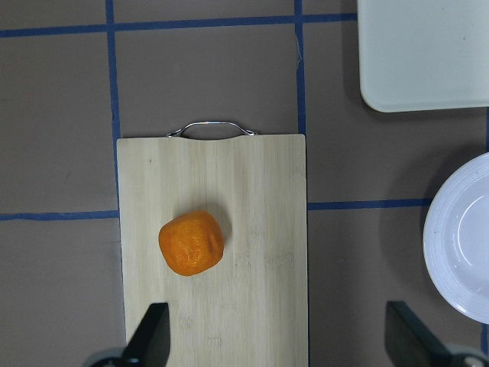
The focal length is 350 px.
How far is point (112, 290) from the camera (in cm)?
47.2
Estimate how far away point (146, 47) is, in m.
0.445
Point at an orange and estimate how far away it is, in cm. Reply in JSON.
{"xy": [191, 242], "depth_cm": 39.3}
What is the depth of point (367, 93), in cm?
43.7
